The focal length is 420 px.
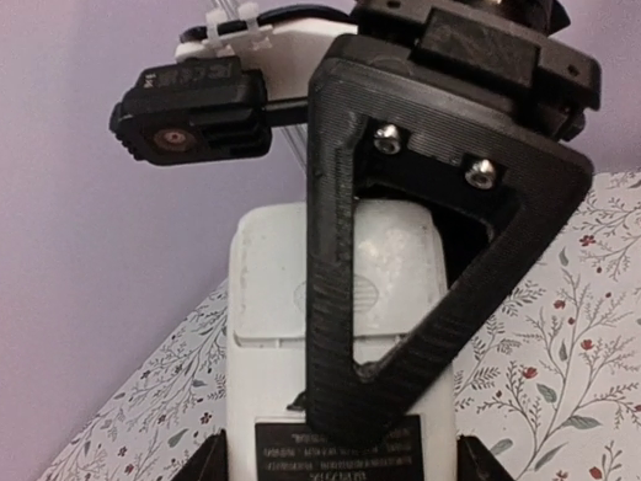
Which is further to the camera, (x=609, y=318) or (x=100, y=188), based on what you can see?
(x=100, y=188)

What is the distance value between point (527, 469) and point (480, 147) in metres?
0.271

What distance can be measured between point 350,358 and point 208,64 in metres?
0.099

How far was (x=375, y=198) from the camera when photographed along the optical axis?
105 millimetres

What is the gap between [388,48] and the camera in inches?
3.57

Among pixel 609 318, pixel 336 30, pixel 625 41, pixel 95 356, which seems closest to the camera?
pixel 336 30

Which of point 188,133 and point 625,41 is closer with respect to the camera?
point 188,133

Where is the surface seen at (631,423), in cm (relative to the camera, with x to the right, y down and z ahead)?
(22.3, 13.3, 22.4)

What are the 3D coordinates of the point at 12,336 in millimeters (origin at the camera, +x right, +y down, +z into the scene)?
(-453, 138, 494)

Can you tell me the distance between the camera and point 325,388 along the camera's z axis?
83mm

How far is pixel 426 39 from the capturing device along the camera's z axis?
3.34 inches

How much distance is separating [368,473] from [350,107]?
7.8 cm

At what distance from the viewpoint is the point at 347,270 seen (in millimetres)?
85

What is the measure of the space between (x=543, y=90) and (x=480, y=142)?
25 millimetres

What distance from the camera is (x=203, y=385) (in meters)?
0.506

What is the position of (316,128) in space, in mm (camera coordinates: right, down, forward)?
(-1, -24, 87)

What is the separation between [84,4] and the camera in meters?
0.549

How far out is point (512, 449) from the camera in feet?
0.864

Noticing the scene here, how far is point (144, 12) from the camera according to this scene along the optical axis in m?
0.628

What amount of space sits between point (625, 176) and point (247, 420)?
0.554m

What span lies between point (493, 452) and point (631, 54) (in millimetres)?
515

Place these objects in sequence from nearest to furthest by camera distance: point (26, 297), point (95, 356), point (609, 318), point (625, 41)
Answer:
point (609, 318), point (625, 41), point (26, 297), point (95, 356)

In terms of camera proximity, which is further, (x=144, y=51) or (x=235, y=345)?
(x=144, y=51)
